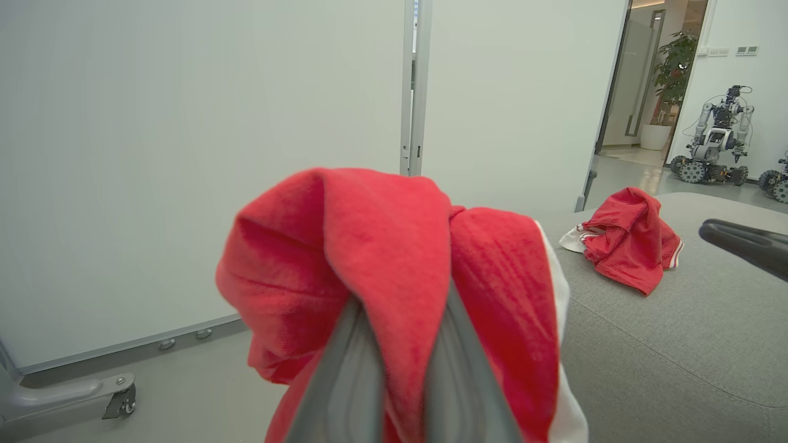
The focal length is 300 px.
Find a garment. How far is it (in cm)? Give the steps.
Pixel: (628, 242)
Edge pixels: (599, 272), (658, 212)
Size in the image = √((658 - 599)² + (272 - 212)²) = 84 px
Real size ≈ 13.4 cm
Depth = focal length × real size / size in the image = 300 × 13.4 / 84 = 47.9 cm
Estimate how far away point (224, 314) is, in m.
0.783
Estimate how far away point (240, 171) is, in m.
0.695
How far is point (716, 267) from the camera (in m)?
0.520
